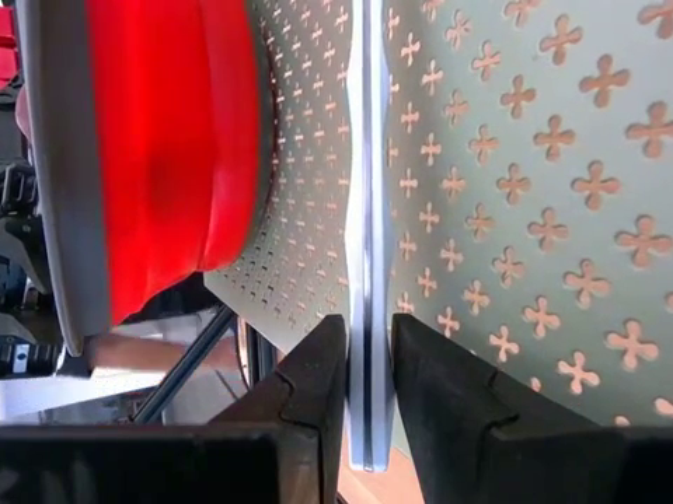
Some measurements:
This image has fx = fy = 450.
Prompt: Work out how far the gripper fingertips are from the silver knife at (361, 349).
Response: 0.3 in.

